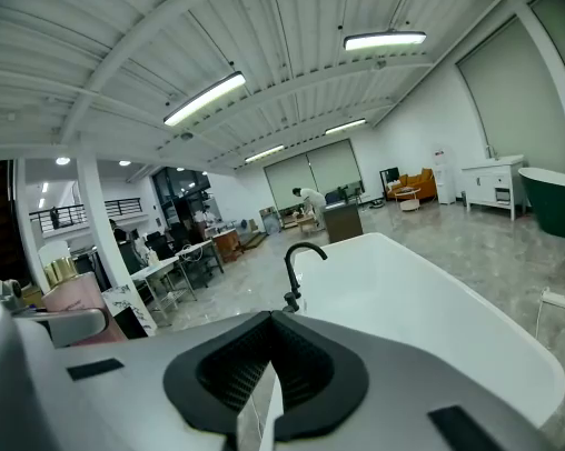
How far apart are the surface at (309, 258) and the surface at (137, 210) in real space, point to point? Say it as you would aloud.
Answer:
Seven hundred eighty-nine centimetres
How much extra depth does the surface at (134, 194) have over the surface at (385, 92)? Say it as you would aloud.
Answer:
Two hundred forty-three centimetres
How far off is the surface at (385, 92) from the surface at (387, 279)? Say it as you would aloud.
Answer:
Four hundred eighty-three centimetres
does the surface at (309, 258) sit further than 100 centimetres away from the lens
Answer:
Yes
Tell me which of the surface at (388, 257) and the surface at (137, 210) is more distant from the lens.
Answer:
The surface at (137, 210)
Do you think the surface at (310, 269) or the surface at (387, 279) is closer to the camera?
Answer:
The surface at (387, 279)
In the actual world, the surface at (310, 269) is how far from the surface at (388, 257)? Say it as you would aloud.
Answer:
Sixty-two centimetres
